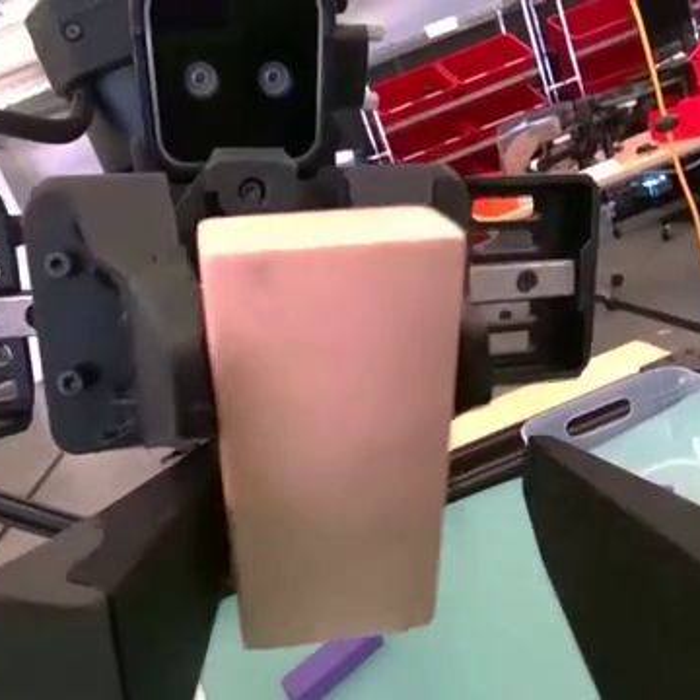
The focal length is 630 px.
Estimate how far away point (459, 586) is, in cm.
47.6
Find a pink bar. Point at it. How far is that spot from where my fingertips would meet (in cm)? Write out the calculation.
Where the fingertips would meet: pixel (378, 460), depth ≈ 10.9 cm
Pink bar: pixel (325, 428), depth ≈ 8.6 cm
Forward = object depth - fingertip depth = 8.6 - 10.9 = -2.3 cm
Right of the fingertips ≈ -0.9 cm
Down from the fingertips ≈ -0.8 cm
Distance = √(forward² + right² + down²) = √((-2.3)² + (-0.9)² + (-0.8)²) = 2.6 cm
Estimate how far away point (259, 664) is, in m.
0.478
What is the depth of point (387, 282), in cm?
7.8
